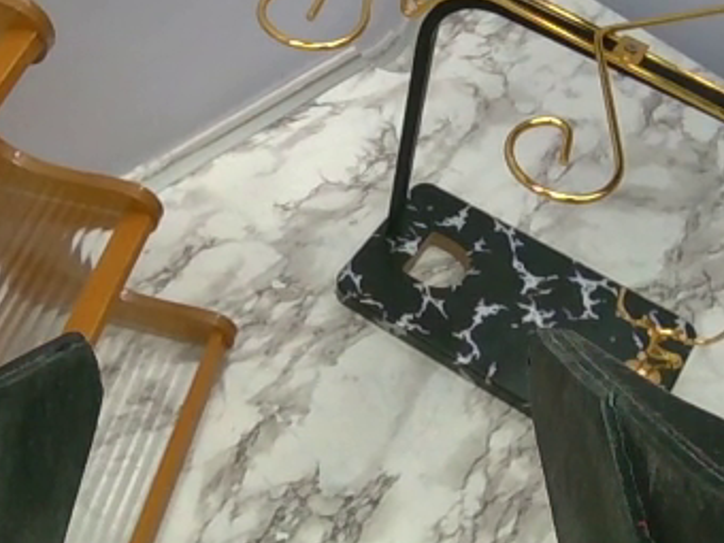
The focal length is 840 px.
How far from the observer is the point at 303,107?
2.651 feet

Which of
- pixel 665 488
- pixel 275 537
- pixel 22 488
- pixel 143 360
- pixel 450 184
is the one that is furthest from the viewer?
pixel 450 184

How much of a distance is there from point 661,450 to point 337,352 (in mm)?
569

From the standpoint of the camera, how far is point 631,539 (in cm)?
10.0

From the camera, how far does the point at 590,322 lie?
65.8cm

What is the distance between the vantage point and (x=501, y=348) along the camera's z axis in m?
0.643

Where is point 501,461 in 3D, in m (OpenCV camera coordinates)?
(0.101, 0.137, 0.612)

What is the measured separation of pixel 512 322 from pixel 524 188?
156 mm

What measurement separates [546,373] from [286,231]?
0.589m

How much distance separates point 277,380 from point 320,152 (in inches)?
9.35

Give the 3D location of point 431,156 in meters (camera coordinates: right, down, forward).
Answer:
(0.064, -0.107, 0.779)

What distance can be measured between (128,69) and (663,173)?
1.610ft

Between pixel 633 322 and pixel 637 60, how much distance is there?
275mm

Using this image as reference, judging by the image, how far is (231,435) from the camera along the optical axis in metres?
0.611

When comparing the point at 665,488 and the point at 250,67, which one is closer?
the point at 665,488

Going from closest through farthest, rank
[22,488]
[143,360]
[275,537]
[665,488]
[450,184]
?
[665,488] → [22,488] → [275,537] → [143,360] → [450,184]

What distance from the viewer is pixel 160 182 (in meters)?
0.748

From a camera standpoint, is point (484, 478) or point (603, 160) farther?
point (603, 160)

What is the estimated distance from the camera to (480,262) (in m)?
0.689

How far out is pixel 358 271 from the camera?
677 mm

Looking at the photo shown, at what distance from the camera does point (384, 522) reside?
22.91 inches

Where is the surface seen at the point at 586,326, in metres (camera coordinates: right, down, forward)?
(0.175, 0.043, 0.655)

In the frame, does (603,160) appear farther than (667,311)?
Yes
